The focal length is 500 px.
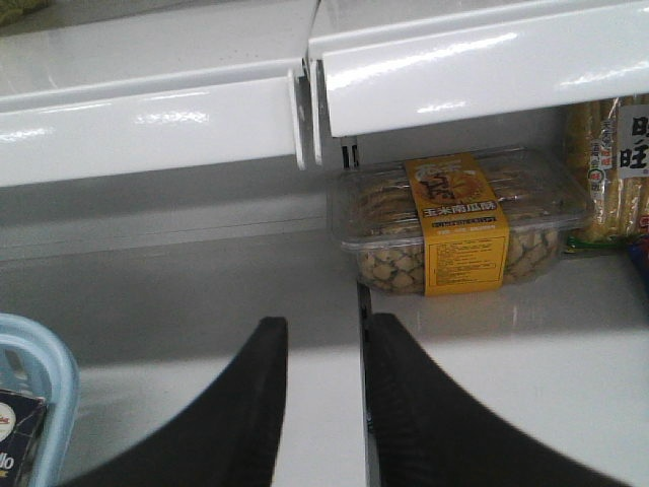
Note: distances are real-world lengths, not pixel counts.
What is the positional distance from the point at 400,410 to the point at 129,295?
0.561 m

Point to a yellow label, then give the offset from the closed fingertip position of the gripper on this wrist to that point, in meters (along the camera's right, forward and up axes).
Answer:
(456, 217), offset (0.118, 0.334, 0.041)

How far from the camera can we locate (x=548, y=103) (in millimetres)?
171

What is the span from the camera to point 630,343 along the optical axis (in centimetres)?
42.6

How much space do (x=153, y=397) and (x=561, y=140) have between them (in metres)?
0.488

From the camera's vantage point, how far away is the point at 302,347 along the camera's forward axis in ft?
1.571

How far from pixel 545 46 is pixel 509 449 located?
0.468 feet

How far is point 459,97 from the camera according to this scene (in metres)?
0.172

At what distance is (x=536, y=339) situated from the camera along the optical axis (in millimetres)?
444

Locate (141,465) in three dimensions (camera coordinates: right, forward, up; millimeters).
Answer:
(-23, 62, -29)

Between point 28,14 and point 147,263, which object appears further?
point 147,263

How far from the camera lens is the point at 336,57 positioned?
172 millimetres

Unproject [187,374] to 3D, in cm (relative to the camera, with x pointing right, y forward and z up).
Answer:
(-13.2, 47.2, -13.7)

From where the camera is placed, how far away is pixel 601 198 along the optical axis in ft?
1.651

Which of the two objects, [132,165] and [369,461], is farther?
[369,461]

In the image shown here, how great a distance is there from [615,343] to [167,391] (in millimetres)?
394

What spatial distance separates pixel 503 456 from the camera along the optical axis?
0.063 meters
